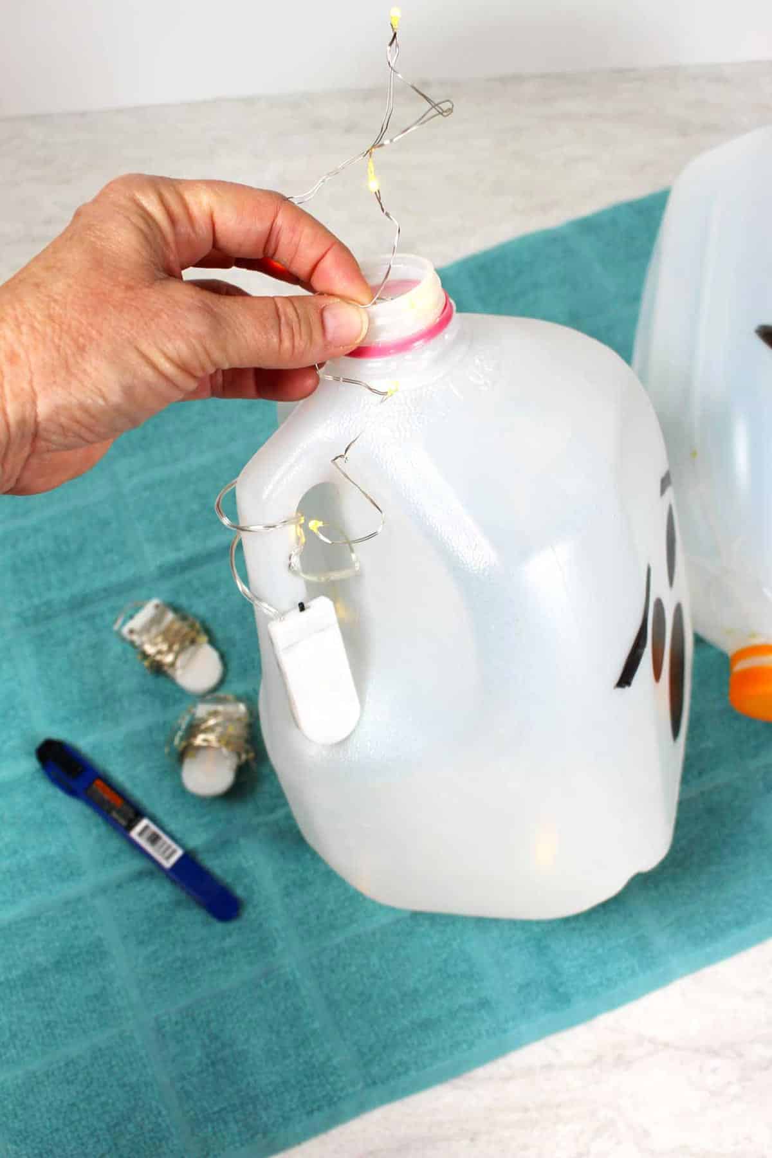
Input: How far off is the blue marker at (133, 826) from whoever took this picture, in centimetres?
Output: 74.5 centimetres.
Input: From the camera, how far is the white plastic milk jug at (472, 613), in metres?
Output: 0.595 metres.
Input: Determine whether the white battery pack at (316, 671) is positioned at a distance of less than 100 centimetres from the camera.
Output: Yes.
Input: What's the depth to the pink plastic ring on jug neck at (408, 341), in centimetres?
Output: 57.8 centimetres.
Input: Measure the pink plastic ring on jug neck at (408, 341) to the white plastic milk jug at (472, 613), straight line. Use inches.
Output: 3.9 inches.
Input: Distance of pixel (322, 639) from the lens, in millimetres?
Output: 600 millimetres.
